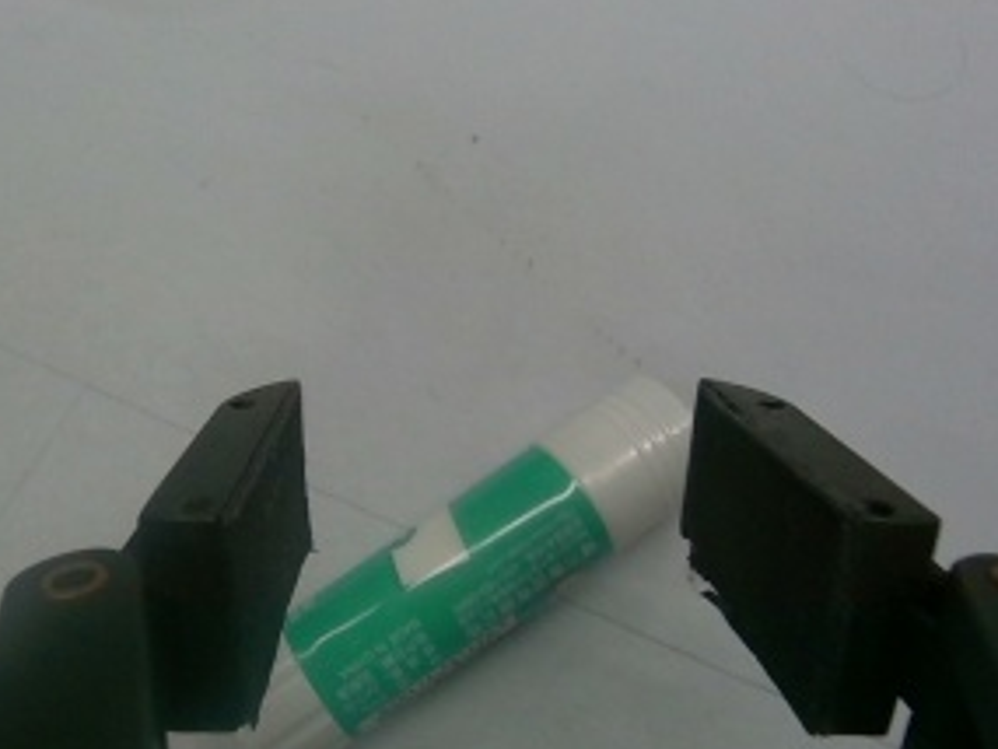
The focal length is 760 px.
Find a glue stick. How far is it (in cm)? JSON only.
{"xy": [470, 568], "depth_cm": 13.2}
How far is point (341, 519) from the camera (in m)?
0.16
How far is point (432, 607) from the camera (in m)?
0.13
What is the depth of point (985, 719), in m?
0.06
